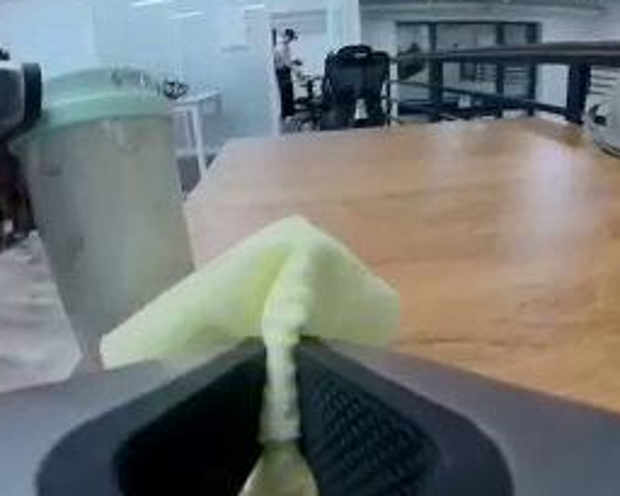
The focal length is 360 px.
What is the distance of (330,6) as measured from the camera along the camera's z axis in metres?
3.667

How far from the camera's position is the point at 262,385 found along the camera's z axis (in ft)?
0.360

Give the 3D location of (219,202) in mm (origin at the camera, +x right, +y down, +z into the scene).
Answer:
(-138, -67, 542)

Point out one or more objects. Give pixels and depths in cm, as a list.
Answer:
- cloth (257, 301): 11.8 cm
- container (100, 209): 15.1 cm

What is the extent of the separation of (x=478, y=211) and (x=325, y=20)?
438.3 cm

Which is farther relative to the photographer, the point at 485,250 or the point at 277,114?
the point at 277,114

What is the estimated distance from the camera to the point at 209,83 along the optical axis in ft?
12.287

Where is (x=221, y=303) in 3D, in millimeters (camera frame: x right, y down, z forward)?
(-28, 18, 117)

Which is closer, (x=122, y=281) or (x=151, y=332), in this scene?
(x=151, y=332)

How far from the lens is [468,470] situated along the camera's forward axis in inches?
2.26

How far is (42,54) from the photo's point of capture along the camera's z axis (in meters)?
3.414

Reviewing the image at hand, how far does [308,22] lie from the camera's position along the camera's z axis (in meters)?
3.884

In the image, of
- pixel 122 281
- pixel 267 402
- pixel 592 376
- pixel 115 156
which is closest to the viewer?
pixel 267 402

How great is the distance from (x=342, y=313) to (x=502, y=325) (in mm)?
199

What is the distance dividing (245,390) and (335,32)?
14.648ft

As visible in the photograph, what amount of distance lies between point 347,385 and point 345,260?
4.9cm

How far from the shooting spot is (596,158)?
0.602m

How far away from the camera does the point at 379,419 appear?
0.078 metres
